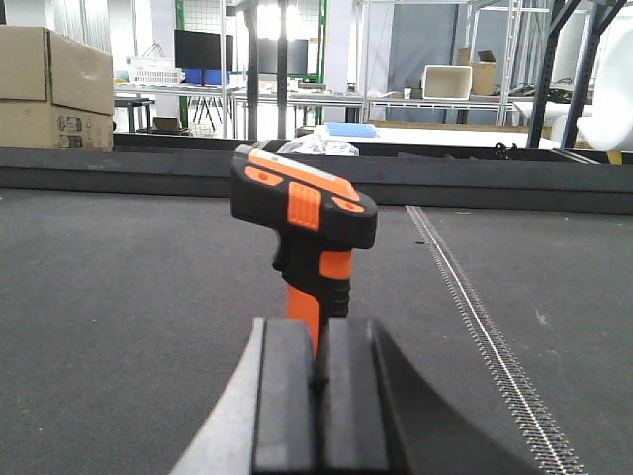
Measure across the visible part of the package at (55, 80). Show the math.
Physical size ≈ 21.5 cm
Edge pixels: (54, 148), (57, 33)
Apparent size = √((57 - 54)² + (148 - 33)²) = 115 px
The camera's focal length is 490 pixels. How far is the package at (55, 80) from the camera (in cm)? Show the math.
Depth = focal length × physical size / apparent size = 490 × 21.5 / 115 = 91.6 cm
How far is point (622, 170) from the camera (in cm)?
89.1
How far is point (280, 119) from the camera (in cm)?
198.3
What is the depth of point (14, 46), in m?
0.88
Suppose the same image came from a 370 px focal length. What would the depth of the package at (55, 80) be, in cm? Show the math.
Depth = focal length × physical size / apparent size = 370 × 21.5 / 115 = 69.2 cm
